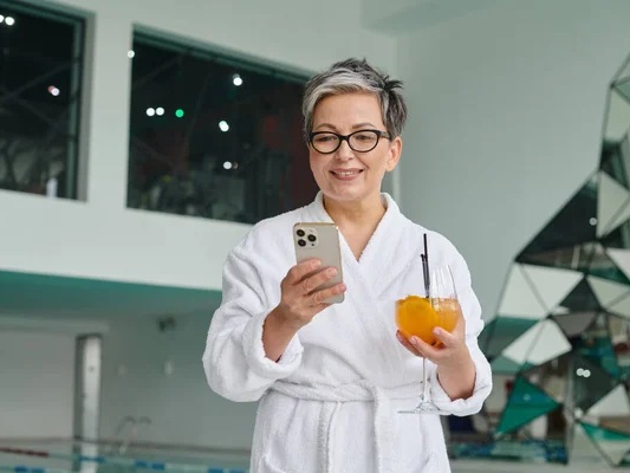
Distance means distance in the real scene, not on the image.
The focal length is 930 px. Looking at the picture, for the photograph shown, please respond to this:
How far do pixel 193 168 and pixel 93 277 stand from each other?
151 centimetres

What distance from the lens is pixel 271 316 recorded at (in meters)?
1.38

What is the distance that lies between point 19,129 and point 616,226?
5373mm

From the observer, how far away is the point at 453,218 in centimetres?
986

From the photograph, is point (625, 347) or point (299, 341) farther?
point (625, 347)

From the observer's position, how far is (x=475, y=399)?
1508 mm

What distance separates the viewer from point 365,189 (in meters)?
1.61

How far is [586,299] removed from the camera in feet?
28.5

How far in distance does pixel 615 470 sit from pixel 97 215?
198 inches

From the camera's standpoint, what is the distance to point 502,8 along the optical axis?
380 inches

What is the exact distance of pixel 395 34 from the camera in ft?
35.6

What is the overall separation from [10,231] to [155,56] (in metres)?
2.33

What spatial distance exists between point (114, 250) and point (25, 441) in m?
7.95

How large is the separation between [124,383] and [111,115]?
741cm

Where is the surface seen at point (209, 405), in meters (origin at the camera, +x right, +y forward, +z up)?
(-1.45, 12.84, -2.32)

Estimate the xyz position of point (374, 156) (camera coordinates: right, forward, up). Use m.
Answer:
(0.10, 1.57, 0.13)

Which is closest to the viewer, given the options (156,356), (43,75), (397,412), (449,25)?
(397,412)

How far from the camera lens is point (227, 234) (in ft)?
29.7

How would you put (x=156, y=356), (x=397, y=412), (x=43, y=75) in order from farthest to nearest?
(x=156, y=356) → (x=43, y=75) → (x=397, y=412)

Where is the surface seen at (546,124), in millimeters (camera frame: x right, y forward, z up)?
(2258, 9070, 1089)

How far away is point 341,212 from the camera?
169 centimetres

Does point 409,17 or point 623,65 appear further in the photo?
point 409,17

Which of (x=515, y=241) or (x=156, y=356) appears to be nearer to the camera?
(x=515, y=241)
